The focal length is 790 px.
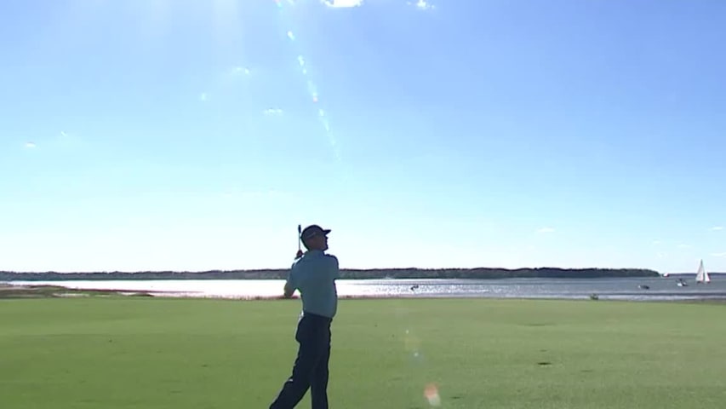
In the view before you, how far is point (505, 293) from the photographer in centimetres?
7219

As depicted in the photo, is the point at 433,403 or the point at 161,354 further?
the point at 161,354

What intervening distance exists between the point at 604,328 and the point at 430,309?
9.61 meters

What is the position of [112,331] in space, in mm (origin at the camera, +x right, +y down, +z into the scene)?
(-5196, 2624, 16359)

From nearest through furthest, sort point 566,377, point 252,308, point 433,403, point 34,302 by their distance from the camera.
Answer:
point 433,403, point 566,377, point 252,308, point 34,302

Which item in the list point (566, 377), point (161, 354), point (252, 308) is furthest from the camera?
point (252, 308)

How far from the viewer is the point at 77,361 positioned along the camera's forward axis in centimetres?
1110

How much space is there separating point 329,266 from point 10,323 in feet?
48.6

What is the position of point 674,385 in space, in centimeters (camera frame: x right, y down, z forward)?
(347, 201, 877)

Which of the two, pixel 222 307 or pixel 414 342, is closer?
pixel 414 342

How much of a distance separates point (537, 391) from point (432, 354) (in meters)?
3.51

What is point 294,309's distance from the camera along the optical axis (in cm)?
2608

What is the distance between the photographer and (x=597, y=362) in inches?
425

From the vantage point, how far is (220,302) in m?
32.2

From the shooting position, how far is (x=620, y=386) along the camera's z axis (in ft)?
28.7

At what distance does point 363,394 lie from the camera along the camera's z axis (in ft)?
27.5

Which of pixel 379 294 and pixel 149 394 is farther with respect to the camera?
pixel 379 294

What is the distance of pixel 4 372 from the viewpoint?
10.1 m

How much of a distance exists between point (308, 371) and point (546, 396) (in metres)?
2.79

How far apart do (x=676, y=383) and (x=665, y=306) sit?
20.5 metres

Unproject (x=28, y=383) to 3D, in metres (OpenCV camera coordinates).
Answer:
(-3.93, 2.10, 9.26)

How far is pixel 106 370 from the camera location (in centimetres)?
1023

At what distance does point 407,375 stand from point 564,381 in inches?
74.5
